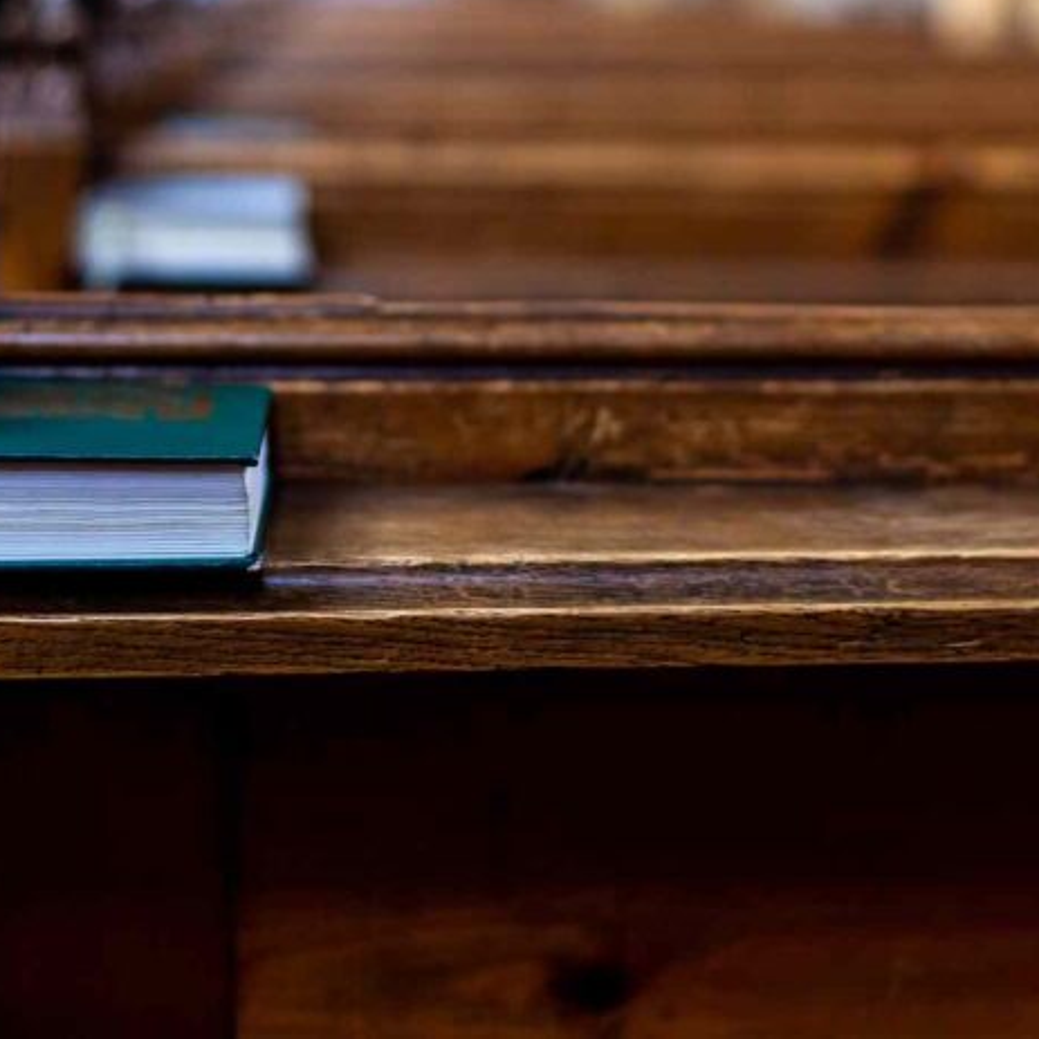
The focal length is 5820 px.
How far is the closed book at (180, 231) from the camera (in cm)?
251.0
